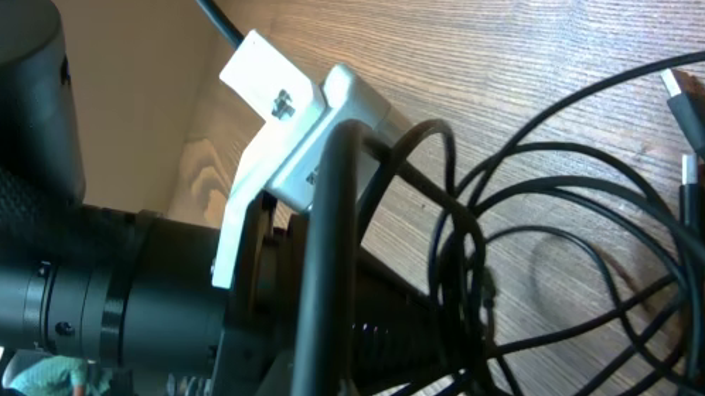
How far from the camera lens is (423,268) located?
1.006ft

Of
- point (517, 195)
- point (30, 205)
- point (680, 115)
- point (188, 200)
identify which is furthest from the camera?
point (188, 200)

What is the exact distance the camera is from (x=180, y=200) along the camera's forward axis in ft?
2.625

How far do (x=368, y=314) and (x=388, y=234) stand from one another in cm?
18.3

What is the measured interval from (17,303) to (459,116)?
0.256m

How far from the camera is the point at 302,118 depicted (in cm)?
12.7

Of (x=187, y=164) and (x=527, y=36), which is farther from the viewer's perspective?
(x=187, y=164)

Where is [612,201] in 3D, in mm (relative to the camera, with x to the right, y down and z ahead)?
(118, 2, 221)

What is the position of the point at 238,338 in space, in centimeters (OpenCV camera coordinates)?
(-3.1, 3.8, 12.0)

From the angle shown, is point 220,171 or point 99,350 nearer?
point 99,350

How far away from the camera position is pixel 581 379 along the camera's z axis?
0.219 metres

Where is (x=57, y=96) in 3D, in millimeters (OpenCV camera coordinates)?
(-75, -26, 110)

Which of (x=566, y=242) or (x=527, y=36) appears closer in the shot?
(x=566, y=242)

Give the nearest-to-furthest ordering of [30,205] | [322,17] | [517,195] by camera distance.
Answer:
[30,205] < [517,195] < [322,17]

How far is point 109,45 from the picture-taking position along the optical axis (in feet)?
2.273

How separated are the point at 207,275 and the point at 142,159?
0.732 meters

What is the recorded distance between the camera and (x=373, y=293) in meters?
0.161

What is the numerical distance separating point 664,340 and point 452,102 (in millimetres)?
176

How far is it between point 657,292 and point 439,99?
6.78 inches

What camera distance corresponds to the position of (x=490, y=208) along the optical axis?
27.2 centimetres

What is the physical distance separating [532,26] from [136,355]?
0.259 m

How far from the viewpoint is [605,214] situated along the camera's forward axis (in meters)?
0.221

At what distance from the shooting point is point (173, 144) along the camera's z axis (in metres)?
0.815
